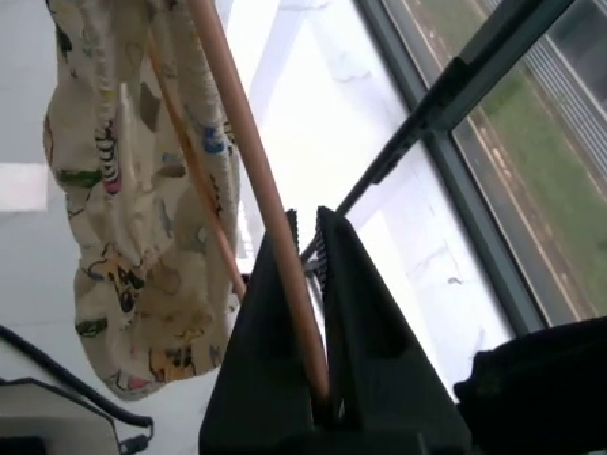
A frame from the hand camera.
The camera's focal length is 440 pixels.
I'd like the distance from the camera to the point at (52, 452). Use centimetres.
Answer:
About 63 cm.
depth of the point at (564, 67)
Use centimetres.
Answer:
About 130 cm from the camera.
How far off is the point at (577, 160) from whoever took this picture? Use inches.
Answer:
Depth: 51 in.
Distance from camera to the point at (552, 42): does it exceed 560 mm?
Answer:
yes
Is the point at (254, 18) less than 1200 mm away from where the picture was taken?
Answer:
no
